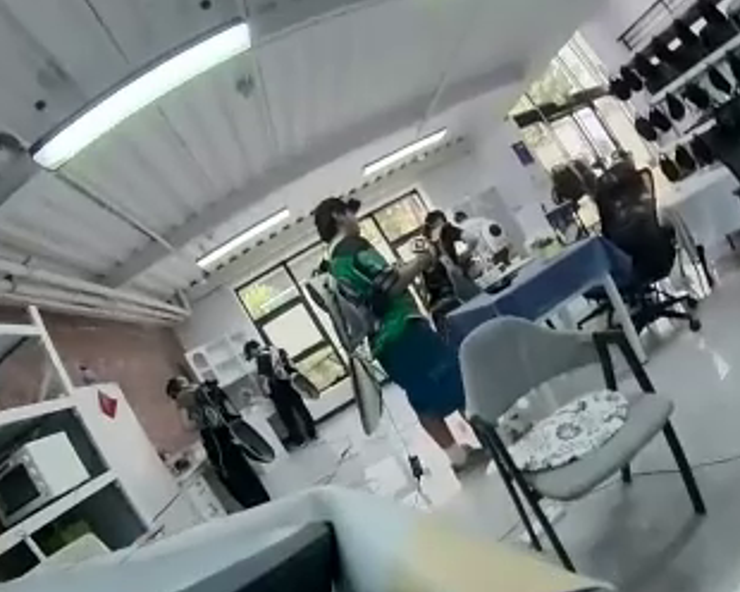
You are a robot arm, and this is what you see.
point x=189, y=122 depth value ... 2.42 metres
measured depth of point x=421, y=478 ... 2.14 metres
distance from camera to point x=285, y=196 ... 4.16 metres
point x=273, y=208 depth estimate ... 4.28 metres
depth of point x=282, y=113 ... 2.99 metres
